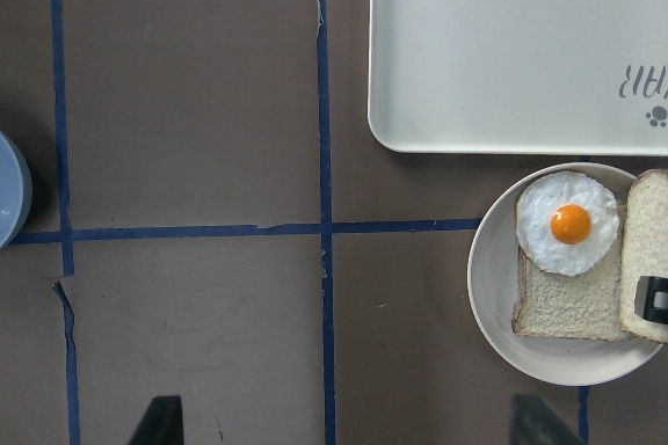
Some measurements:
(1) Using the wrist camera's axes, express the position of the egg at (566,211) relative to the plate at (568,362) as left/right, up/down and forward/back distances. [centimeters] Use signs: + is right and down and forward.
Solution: (-1.6, -13.9, -2.8)
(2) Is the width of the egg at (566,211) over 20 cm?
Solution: no
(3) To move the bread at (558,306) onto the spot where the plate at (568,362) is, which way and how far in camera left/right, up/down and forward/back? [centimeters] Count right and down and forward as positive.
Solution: (1.5, 5.3, 1.0)
